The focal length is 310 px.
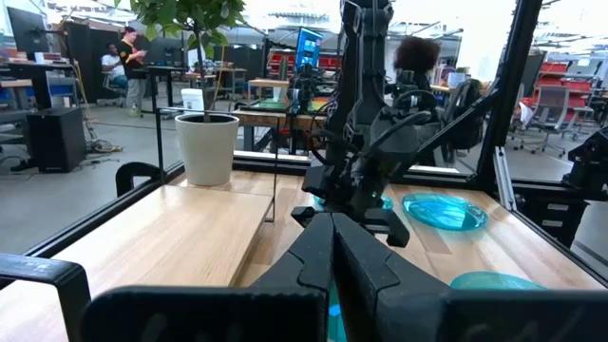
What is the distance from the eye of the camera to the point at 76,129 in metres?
3.25

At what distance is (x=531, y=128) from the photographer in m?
5.14

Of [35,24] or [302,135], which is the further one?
[35,24]

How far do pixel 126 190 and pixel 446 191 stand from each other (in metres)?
0.71

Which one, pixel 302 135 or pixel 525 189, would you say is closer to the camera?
pixel 525 189

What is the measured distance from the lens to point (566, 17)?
4.32 m

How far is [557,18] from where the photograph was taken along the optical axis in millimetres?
4358

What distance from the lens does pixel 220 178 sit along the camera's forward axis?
0.67 metres

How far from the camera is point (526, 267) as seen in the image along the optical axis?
0.44 m

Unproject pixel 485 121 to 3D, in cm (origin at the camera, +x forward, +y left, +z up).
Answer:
(71.6, -42.2, 12.4)

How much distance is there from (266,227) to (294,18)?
407.0 cm

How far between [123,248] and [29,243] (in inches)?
85.31

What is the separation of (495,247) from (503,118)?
0.34 metres

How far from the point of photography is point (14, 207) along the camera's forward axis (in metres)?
2.32

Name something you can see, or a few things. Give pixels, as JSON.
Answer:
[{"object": "person", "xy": [125, 58]}]

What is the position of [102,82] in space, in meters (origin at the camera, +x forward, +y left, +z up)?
(5.059, 3.386, 1.526)

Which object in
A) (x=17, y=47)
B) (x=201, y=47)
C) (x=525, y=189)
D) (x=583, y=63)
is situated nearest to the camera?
(x=201, y=47)

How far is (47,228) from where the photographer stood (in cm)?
206.5
